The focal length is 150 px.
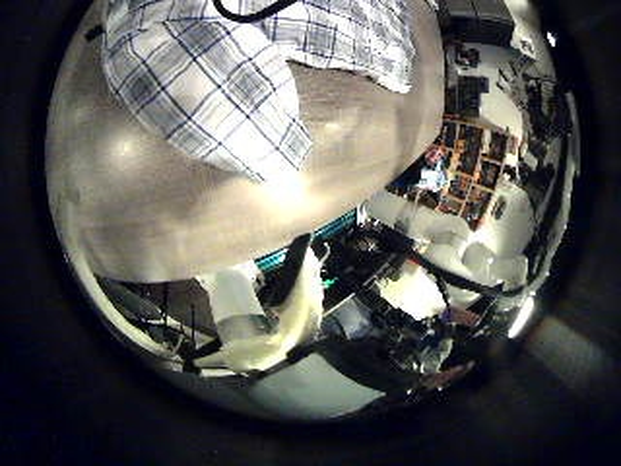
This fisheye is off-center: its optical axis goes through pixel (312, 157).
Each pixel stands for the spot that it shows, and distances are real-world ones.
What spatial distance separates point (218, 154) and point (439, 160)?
192.5cm

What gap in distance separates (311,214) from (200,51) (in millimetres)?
221

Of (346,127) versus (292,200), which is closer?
(292,200)

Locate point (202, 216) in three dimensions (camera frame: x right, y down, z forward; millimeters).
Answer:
(-111, 60, 119)

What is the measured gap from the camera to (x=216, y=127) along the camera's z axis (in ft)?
0.316

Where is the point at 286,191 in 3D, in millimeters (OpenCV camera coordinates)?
(-32, 40, 170)

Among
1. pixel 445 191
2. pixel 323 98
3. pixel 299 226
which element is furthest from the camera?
pixel 445 191

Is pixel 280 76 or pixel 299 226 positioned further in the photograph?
pixel 299 226

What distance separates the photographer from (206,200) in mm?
119

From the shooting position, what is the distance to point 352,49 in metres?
0.141

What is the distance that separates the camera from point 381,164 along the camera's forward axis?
0.282 meters

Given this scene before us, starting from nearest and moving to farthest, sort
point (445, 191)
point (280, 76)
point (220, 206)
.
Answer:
point (280, 76) → point (220, 206) → point (445, 191)

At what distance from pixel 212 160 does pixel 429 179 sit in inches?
68.41

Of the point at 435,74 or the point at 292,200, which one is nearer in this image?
the point at 292,200

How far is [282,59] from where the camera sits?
10.4cm

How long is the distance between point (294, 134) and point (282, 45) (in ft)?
0.275

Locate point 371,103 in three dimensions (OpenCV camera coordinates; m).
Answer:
(0.094, -0.086, 0.218)

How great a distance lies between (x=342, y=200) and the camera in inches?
9.36

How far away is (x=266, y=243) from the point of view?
17.3cm

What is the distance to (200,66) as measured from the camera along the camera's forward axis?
0.251ft

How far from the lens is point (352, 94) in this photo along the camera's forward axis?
190mm

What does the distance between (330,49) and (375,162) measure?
0.208 metres

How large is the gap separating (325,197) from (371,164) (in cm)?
11.3
